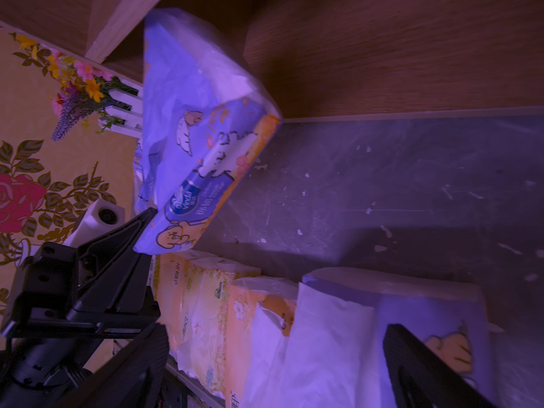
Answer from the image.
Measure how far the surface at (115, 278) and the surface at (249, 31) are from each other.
It comes to 0.301 meters.
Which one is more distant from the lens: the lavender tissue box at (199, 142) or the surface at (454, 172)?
The farther one is the surface at (454, 172).
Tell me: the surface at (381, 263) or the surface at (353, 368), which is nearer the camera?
Closer: the surface at (353, 368)
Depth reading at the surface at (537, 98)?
It's about 0.121 meters away.
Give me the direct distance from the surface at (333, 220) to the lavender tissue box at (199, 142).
Approximately 0.137 meters.
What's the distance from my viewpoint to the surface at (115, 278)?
Its depth is about 0.178 meters.
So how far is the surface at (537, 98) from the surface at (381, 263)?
Around 0.127 meters, point to point.
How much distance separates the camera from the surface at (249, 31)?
0.295 meters or so.
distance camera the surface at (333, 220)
The surface at (333, 220) sits about 0.213 meters away.
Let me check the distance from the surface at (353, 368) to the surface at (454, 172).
It comes to 0.135 meters.
